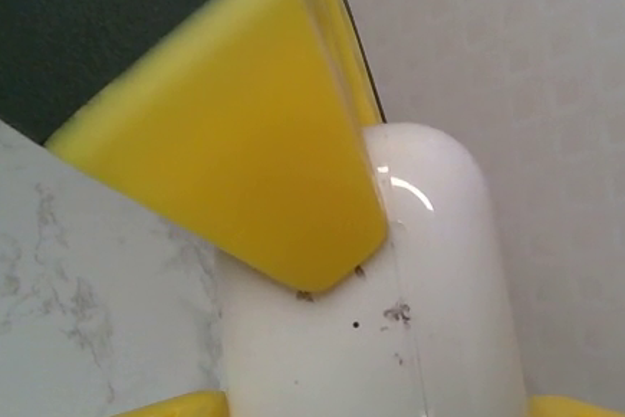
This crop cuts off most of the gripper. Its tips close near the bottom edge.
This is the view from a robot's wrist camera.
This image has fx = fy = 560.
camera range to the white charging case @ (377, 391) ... 76 millimetres
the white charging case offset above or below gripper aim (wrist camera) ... 16 millimetres up
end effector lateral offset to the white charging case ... 1 millimetre left
